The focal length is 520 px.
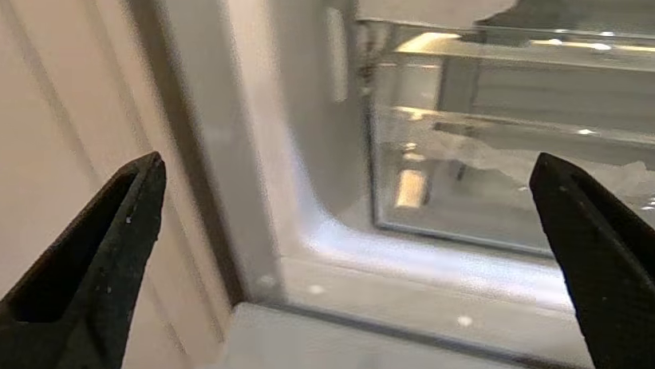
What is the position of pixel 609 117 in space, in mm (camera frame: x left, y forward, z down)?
(-120, 221, -28)

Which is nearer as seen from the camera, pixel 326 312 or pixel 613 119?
pixel 613 119

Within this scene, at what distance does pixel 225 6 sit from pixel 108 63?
0.097 m

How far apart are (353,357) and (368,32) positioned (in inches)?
6.87

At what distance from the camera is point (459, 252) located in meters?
0.269

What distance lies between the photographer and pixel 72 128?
1.001 feet

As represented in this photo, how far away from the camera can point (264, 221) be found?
0.285m

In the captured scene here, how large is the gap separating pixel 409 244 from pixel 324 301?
0.213ft

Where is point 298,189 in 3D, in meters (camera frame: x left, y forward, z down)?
(0.015, 0.271, 0.003)

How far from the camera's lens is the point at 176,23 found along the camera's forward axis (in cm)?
20.8

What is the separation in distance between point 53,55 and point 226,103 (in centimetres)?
11.0

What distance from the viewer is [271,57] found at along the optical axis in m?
0.216

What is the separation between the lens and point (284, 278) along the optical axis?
1.002 feet

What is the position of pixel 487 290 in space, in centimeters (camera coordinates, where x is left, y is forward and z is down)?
(-8.2, 26.7, 5.4)

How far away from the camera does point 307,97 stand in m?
0.234

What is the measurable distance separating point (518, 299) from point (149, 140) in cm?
22.0

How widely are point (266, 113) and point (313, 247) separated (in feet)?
0.292

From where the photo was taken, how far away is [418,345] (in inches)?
11.32

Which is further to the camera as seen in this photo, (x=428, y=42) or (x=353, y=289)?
(x=353, y=289)

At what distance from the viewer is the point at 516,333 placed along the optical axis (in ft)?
0.896
